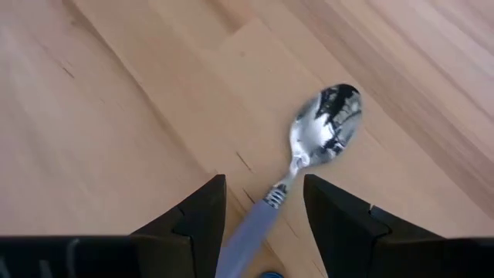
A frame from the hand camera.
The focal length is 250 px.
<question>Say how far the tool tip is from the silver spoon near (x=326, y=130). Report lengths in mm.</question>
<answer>50</answer>
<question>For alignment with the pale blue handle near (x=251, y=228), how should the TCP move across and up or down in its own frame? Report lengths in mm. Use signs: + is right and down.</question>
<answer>[-7, 36]</answer>
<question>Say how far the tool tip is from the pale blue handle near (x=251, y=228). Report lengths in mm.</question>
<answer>39</answer>
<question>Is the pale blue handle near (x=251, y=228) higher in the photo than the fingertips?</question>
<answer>no</answer>
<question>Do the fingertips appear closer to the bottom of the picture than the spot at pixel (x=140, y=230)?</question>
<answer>no</answer>
